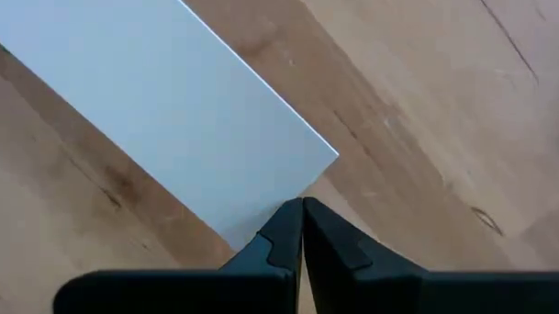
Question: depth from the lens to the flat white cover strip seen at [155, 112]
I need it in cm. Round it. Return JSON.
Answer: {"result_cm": 10}

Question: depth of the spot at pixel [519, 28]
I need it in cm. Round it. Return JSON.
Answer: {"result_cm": 14}

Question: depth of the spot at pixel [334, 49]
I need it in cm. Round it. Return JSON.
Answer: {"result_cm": 14}

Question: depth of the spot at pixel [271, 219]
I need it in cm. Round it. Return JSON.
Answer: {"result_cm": 8}

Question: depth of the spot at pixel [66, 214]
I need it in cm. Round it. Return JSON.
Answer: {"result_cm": 15}

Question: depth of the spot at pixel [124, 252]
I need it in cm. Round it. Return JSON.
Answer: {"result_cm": 15}

